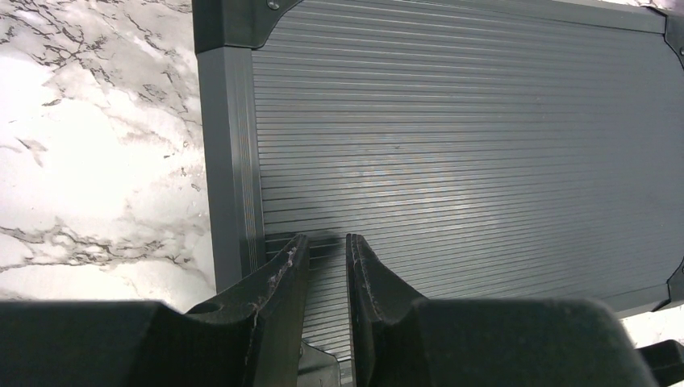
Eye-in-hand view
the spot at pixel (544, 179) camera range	19.9 cm
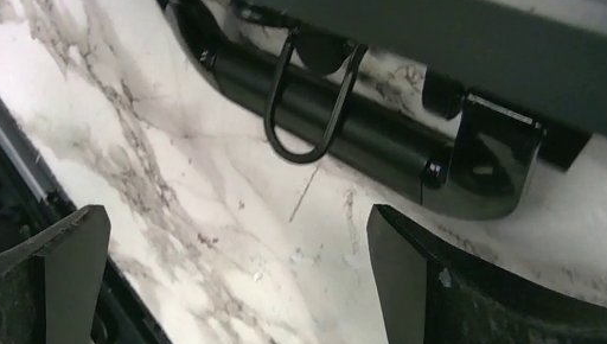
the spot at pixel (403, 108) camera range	17.8 cm
